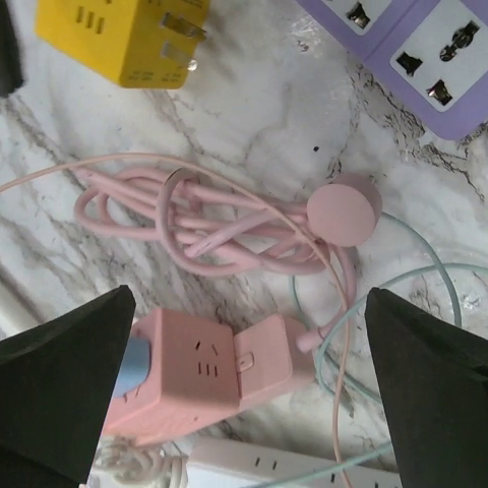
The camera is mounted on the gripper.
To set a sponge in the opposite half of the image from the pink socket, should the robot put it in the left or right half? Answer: left
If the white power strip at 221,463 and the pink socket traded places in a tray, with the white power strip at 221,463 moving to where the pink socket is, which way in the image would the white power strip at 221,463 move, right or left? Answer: right
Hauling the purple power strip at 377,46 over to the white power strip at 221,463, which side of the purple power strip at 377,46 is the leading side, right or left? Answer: left
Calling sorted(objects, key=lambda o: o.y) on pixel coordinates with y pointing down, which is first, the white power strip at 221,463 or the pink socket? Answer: the pink socket
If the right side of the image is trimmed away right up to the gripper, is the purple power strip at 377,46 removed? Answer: yes
